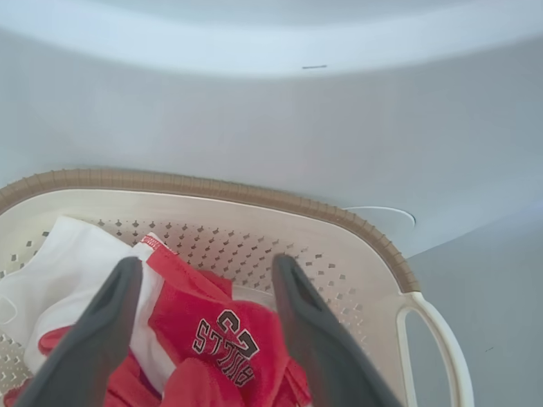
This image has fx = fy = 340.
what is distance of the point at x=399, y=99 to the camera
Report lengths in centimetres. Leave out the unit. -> 15.8
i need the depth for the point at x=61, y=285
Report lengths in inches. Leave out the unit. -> 7.0
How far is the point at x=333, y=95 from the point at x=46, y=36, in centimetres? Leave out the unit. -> 11.7
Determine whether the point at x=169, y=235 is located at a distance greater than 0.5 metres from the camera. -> No
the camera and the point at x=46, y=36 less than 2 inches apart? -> No
